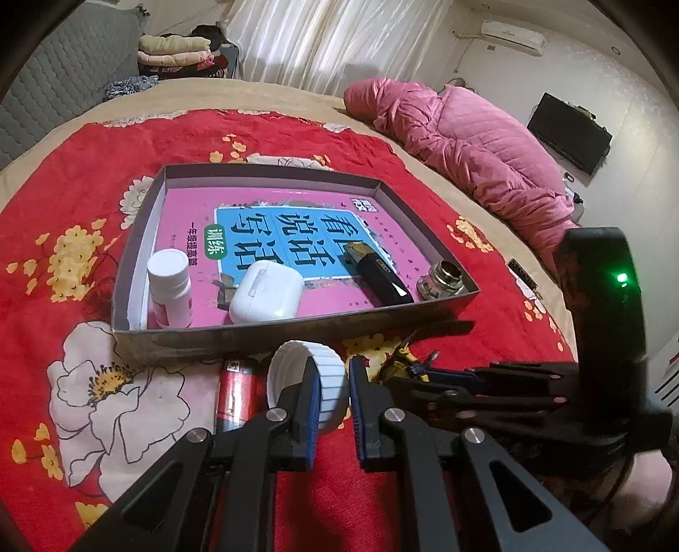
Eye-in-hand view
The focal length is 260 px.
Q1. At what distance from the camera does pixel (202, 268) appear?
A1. 18.5 cm

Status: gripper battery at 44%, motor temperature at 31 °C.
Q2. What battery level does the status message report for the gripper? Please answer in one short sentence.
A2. The gripper battery is reported at 44%.

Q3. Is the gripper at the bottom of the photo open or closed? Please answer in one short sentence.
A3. The gripper is open, with a gap between its two fingers.

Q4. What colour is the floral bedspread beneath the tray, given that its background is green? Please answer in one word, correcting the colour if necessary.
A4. Red

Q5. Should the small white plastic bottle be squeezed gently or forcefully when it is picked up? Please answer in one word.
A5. Gently

